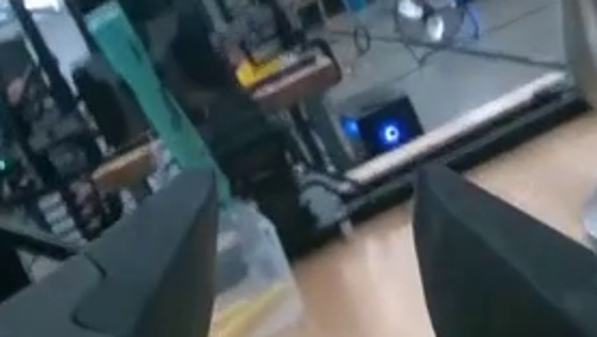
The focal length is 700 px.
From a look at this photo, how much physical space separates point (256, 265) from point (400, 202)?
20.2 cm

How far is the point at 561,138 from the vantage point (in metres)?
0.74

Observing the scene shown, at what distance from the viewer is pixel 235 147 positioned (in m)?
0.73

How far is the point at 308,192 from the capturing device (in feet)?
2.75

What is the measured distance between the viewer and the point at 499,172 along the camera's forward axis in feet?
2.41

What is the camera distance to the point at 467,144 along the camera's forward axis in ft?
2.60

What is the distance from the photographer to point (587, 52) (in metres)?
0.46

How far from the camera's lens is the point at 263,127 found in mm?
733

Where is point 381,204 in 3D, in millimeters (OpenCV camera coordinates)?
(88, 38, 775)

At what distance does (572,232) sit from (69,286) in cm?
54.7

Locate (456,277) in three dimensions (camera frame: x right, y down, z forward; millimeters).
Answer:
(20, 14, 95)

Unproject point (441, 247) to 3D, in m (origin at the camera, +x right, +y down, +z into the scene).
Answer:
(0.019, 0.011, 0.099)

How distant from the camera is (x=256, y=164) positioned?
74.4cm

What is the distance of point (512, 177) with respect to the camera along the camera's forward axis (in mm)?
711
